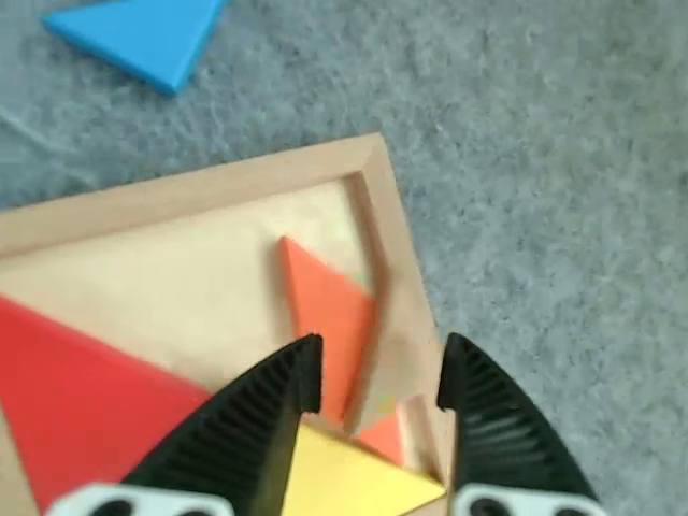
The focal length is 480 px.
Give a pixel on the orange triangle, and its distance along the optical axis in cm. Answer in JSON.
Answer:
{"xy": [327, 311], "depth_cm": 14.0}

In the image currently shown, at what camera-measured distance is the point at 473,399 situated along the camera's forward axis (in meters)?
0.101

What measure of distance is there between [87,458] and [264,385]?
0.175 ft

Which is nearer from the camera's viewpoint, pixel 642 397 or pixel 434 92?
pixel 434 92

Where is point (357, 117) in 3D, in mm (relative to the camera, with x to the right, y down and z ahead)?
(0, -43, 148)

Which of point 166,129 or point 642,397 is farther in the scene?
point 642,397

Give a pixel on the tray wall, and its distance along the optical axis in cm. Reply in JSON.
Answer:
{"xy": [215, 176], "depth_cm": 12.9}

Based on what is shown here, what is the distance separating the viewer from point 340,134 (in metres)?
0.146

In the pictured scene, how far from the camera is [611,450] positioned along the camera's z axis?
176 millimetres

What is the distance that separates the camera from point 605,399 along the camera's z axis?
17.5 centimetres

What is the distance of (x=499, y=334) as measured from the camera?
162 mm

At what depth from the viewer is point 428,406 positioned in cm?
14.6

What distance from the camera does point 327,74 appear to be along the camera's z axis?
0.477 feet

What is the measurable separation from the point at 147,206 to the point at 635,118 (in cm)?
17.2

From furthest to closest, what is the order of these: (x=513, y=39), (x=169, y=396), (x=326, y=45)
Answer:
(x=513, y=39) > (x=326, y=45) > (x=169, y=396)

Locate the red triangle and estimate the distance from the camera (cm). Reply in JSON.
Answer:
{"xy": [74, 398], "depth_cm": 11.7}

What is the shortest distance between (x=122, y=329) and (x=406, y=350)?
79 mm

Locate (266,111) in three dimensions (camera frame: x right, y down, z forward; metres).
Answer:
(-0.026, -0.042, 0.140)

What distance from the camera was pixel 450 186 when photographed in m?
0.158

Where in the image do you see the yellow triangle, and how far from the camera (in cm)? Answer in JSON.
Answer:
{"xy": [344, 473], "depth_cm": 13.6}

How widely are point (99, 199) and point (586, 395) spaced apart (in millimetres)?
166
